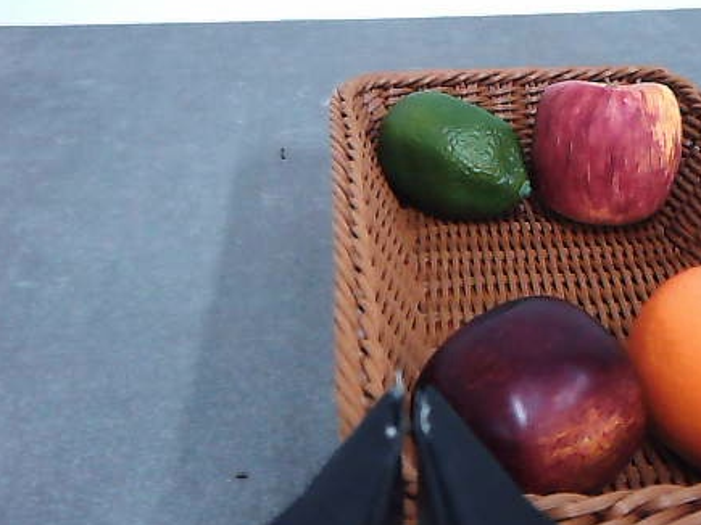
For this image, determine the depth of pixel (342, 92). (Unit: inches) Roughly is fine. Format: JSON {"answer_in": 15}
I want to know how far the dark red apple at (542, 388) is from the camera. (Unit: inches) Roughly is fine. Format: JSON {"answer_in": 8}
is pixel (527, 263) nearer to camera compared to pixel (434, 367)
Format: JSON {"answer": false}
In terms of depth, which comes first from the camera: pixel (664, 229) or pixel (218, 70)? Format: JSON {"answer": "pixel (664, 229)"}
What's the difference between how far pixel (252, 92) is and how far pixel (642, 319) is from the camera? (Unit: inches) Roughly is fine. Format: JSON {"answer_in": 12}
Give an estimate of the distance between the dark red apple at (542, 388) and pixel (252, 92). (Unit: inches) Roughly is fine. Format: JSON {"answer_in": 16}
